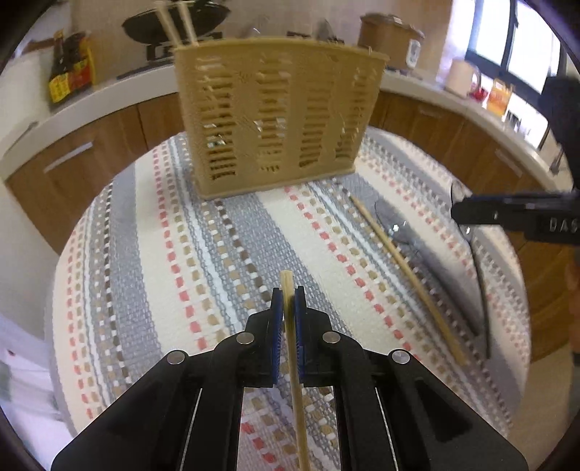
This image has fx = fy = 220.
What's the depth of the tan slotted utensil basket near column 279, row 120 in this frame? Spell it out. Seventeen centimetres.
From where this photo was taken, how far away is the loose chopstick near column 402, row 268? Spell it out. Eighteen centimetres.
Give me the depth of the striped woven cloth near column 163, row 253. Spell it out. Seventeen centimetres.
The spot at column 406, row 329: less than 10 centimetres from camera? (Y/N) N.
